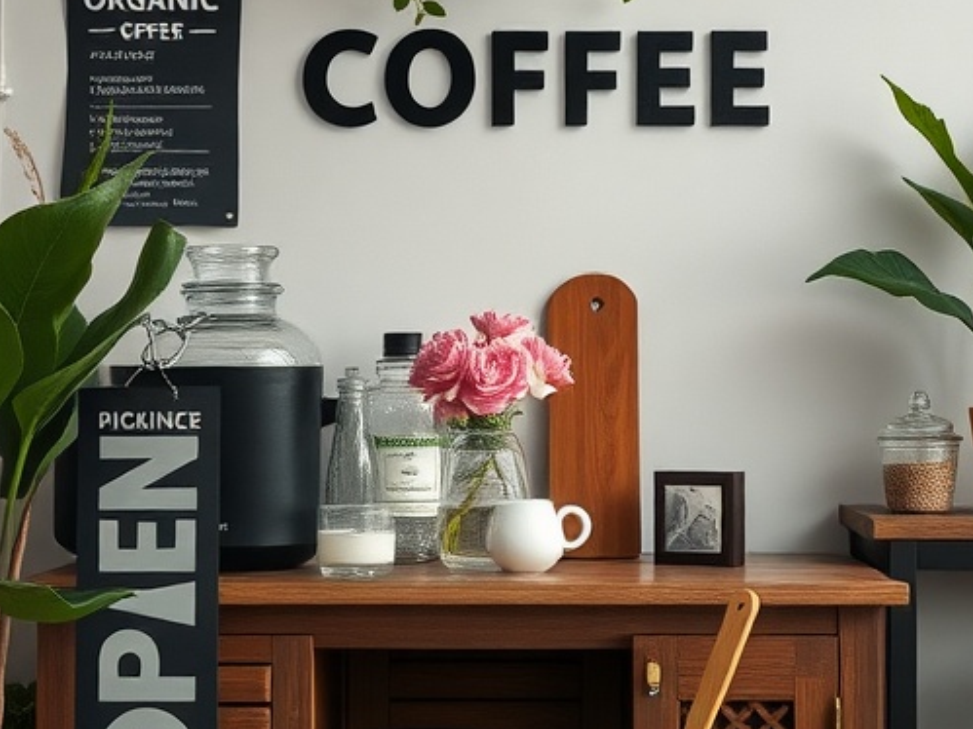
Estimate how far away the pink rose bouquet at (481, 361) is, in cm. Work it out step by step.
Edge pixels: (434, 417), (566, 356)
Physical span ≈ 23.4 cm
Span in pixels = √((566 − 434)² + (417 − 356)²) = 145 px
Focal length ≈ 2050 px
Depth = focal length × physical span / span in pixels = 2050 × 23.4 / 145 = 330.8 cm
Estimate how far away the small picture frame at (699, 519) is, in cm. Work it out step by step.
Edge pixels: (699, 471), (699, 565)
Physical span ≈ 15.4 cm
Span in pixels = 565 − 471 = 94 px
Depth = focal length × physical span / span in pixels = 2050 × 15.4 / 94 = 335.9 cm
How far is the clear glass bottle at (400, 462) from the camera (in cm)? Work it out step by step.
Edge pixels: (392, 332), (423, 562)
Physical span ≈ 39.2 cm
Span in pixels = √((423 − 392)² + (562 − 332)²) = 232 px
Depth = focal length × physical span / span in pixels = 2050 × 39.2 / 232 = 346.4 cm
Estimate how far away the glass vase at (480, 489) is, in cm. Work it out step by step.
Edge pixels: (488, 421), (479, 571)
Physical span ≈ 24.5 cm
Span in pixels = √((488 − 479)² + (571 − 421)²) = 150 px
Depth = focal length × physical span / span in pixels = 2050 × 24.5 / 150 = 334.8 cm
